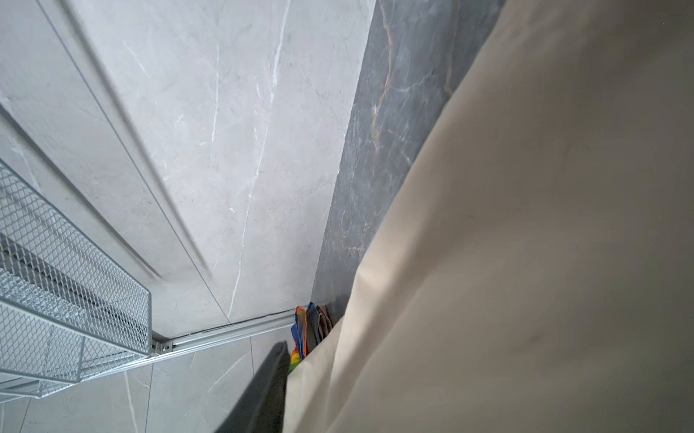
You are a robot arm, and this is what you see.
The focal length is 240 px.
The distance between the lens and the spot at [244, 61] is 21 cm.
The spot at [273, 151] and the spot at [435, 84] are 20 cm apart.
Seen from the camera, of the spot at [301, 126] and the spot at [190, 256] the further one is the spot at [190, 256].
